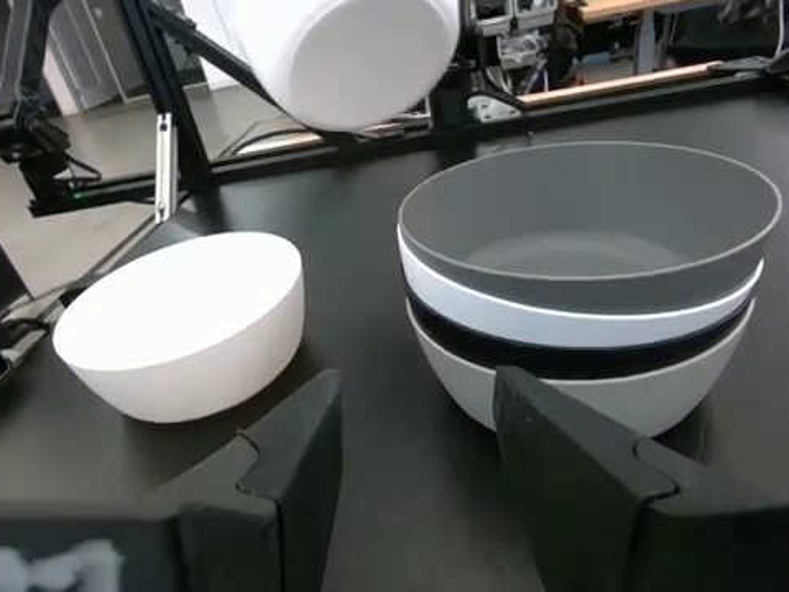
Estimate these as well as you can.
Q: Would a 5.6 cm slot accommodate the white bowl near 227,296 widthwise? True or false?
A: False.
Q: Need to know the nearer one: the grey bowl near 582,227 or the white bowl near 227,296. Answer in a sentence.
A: I'd say the grey bowl.
